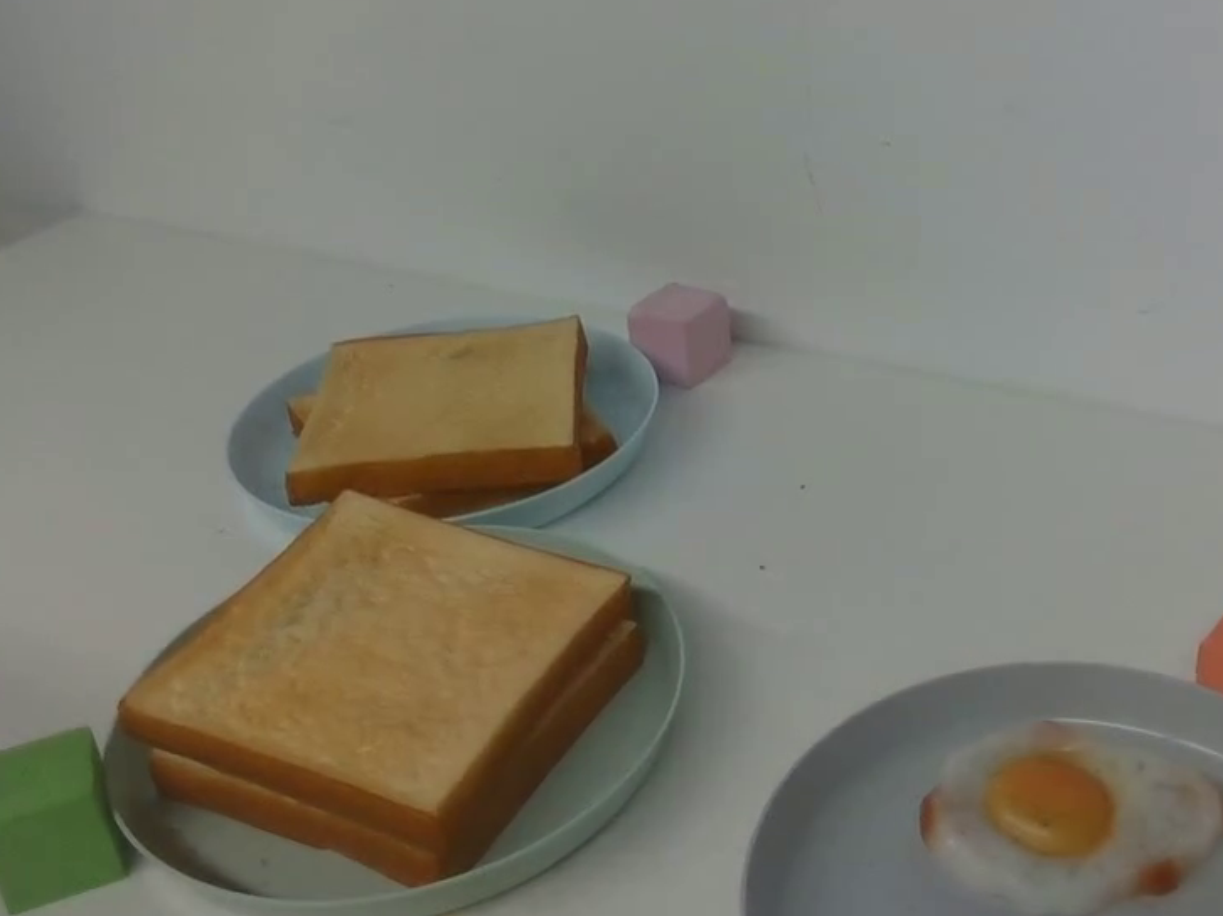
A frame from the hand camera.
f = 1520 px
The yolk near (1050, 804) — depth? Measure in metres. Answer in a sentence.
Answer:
From the viewpoint of this photo, the yolk near (1050, 804) is 0.450 m away.
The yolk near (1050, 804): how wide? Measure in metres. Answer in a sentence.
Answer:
The breadth of the yolk near (1050, 804) is about 0.037 m.
